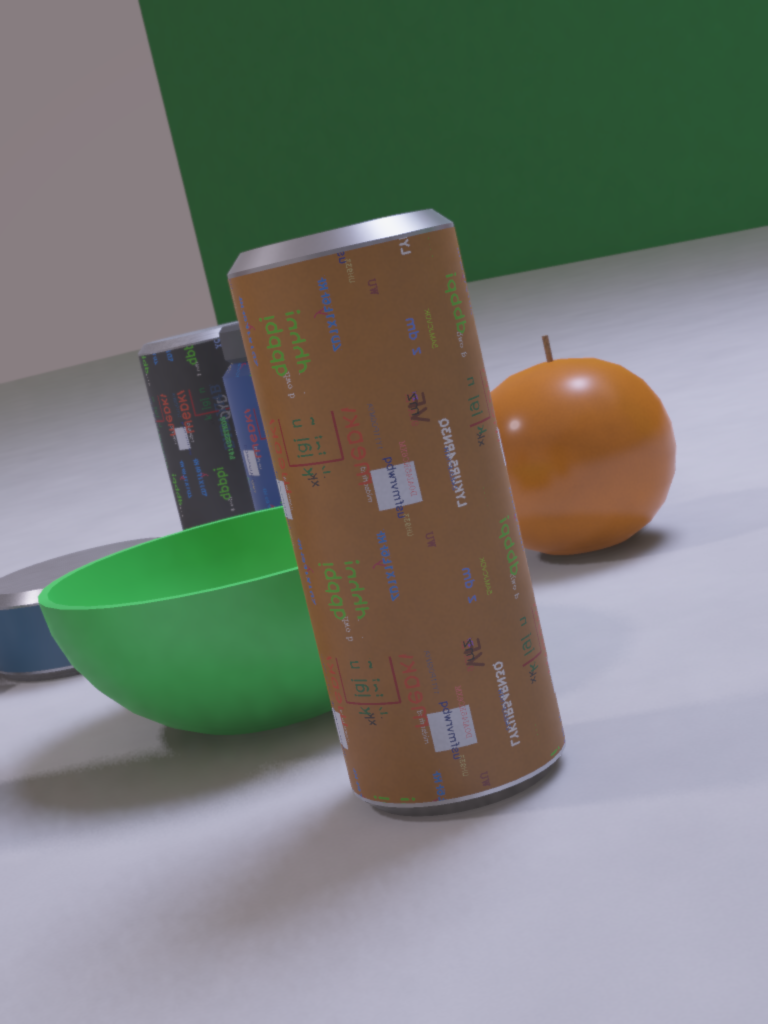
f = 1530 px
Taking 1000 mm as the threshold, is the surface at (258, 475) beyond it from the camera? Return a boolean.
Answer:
False
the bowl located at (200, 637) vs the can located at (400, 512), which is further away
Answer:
bowl
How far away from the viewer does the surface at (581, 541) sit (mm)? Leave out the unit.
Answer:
562
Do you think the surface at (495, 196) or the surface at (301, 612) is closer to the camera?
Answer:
surface at (301, 612)
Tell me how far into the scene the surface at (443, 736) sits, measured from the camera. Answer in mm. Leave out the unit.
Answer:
343
